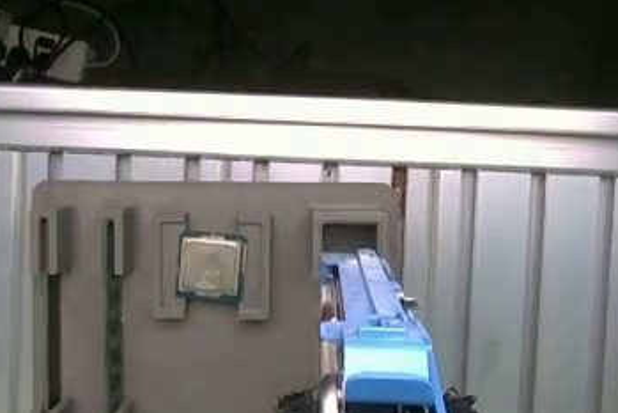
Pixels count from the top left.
Input: Which is farther away in this picture, the processor chip near <209, 264> or the disk near <363, 282>?
1) the processor chip
2) the disk
Output: 1) the processor chip
Input: open gripper how much for the processor chip near <209, 264>?
1) 22 mm
2) 34 mm
3) 14 mm
4) 9 mm
Output: 2) 34 mm
Input: What distance is the memory stick near <112, 341> from the camera at?
1) 49 mm
2) 378 mm
3) 192 mm
4) 97 mm
Output: 2) 378 mm
Input: Say the depth of the grey fixture plate near <216, 350>.
1) 180 mm
2) 394 mm
Output: 2) 394 mm
